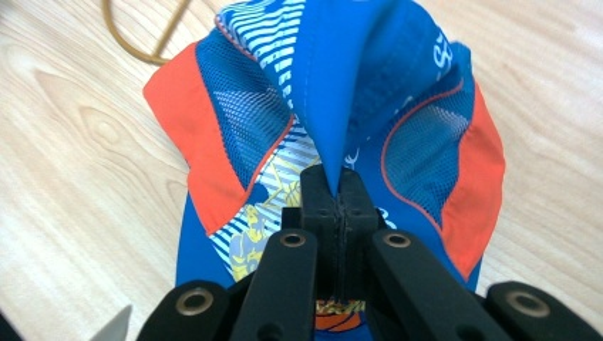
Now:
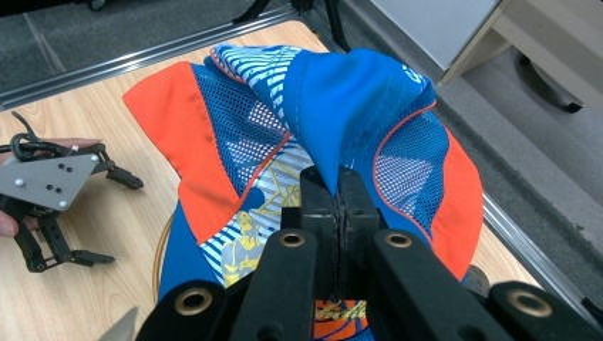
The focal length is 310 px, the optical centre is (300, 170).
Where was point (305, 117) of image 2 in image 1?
moved
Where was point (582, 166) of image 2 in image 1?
out of view
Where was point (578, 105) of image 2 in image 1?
out of view
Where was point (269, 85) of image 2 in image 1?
moved
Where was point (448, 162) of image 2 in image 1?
moved
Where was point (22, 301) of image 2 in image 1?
out of view
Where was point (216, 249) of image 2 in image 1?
moved
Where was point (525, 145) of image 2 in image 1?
out of view
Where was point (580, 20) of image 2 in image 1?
out of view
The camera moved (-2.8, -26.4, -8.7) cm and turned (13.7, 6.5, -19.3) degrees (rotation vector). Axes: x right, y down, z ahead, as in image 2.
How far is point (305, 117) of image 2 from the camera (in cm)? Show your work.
In image 1: it moved, so can't triangulate
Depth by eye ≈ 10.2 cm
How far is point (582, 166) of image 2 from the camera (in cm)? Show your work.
In image 1: out of view, so can't triangulate
Depth by eye ≈ 134.9 cm
